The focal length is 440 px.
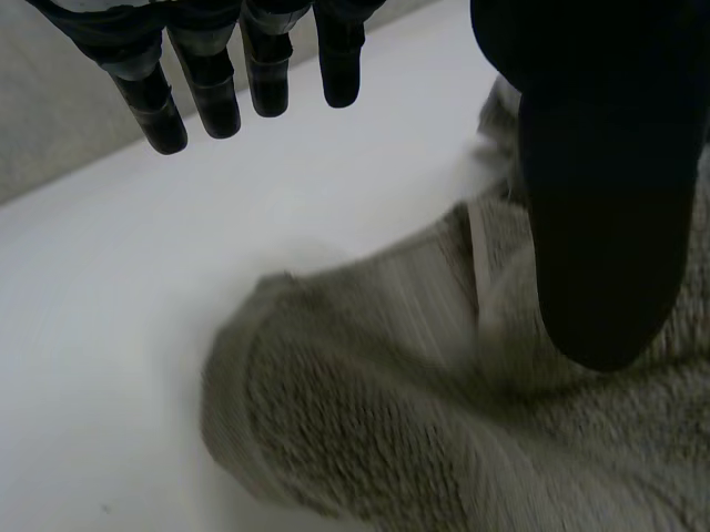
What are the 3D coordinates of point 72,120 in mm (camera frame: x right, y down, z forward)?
(-369, -195, 563)

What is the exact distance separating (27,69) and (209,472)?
0.548 m

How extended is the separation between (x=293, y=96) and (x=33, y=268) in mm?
393

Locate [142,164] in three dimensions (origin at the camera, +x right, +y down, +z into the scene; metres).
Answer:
(-0.268, -0.132, 0.545)

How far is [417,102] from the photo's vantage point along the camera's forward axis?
562 mm

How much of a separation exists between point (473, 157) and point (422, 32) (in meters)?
0.416

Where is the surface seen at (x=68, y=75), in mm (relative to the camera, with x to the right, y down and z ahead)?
(-364, -245, 545)

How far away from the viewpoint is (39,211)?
514 millimetres

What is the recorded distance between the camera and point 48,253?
44.1 cm

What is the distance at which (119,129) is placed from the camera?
0.599 meters

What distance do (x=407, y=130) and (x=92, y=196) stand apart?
0.381m

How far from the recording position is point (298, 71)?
70.7 centimetres

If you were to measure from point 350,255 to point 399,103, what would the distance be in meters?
0.297

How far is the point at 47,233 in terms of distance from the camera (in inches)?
18.56

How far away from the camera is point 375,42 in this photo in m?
0.752

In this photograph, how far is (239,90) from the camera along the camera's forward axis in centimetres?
67.7

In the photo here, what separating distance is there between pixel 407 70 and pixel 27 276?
0.544 meters

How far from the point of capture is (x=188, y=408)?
0.894 feet
